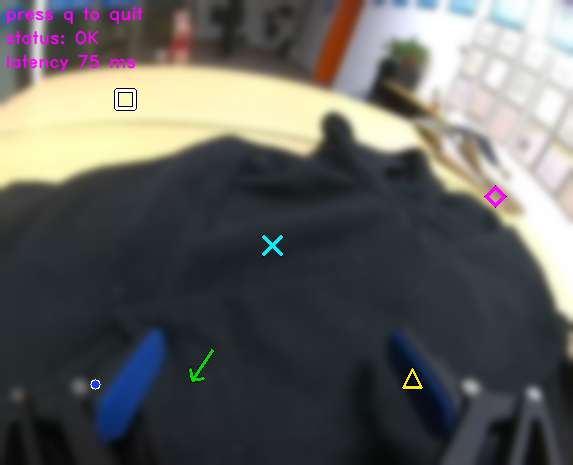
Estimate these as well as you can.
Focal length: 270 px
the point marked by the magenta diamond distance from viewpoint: 50cm
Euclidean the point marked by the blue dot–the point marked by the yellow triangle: 11cm
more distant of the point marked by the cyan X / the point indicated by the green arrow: the point marked by the cyan X
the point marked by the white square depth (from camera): 33cm
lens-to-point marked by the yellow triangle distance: 8cm
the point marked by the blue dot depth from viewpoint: 6cm
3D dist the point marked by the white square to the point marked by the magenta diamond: 80cm
